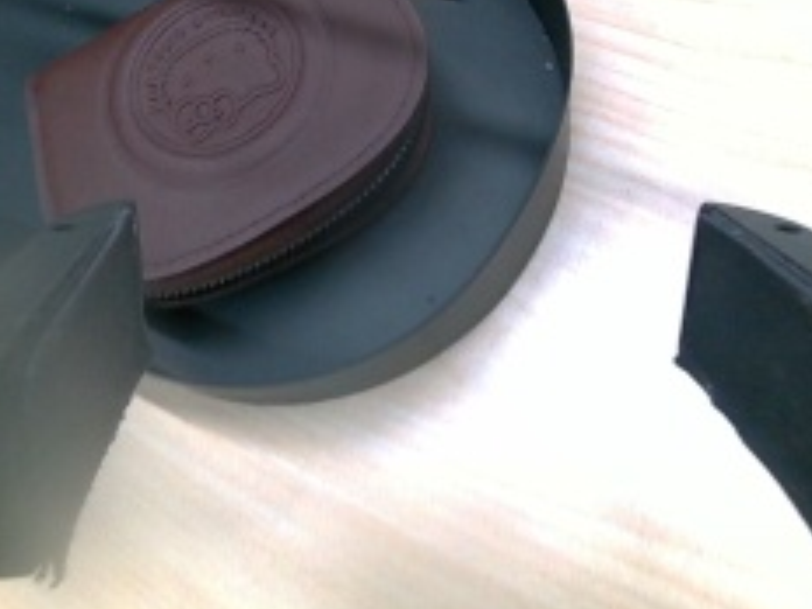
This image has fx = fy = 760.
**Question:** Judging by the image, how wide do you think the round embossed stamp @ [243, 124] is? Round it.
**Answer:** The true width of the round embossed stamp @ [243, 124] is 5 cm.

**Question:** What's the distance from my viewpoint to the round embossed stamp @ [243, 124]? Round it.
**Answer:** The round embossed stamp @ [243, 124] sits 19 cm from the camera.

